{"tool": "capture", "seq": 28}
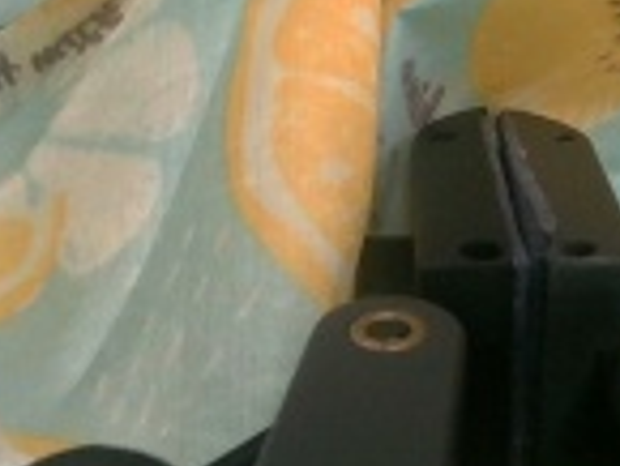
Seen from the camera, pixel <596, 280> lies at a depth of 0.075 m.
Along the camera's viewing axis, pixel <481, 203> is 0.086 m out.
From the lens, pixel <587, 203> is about 0.083 m away.
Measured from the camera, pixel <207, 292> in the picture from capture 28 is 0.084 m away.
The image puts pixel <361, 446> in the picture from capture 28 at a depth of 0.063 m.
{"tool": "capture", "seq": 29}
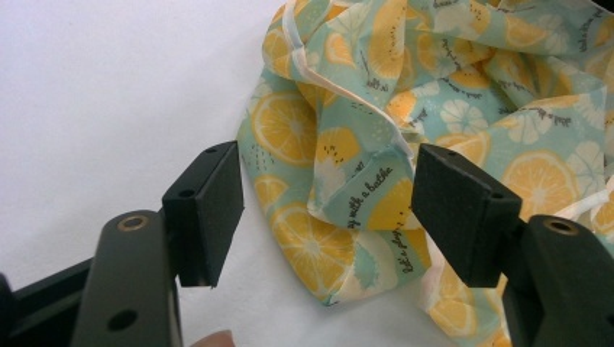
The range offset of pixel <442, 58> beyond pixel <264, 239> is 0.090 m.
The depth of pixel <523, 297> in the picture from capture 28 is 0.078 m.
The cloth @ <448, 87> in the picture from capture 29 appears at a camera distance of 0.255 m.
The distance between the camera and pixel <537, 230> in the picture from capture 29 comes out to 0.069 m.
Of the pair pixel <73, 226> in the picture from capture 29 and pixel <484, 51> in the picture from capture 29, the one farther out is pixel <484, 51> in the picture from capture 29.
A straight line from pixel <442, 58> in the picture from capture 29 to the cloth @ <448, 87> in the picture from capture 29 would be 0.024 m long.
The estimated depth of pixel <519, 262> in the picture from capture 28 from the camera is 0.078 m.
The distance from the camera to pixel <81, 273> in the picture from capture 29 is 0.067 m.
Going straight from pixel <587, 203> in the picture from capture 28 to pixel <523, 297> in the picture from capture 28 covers 0.012 m.
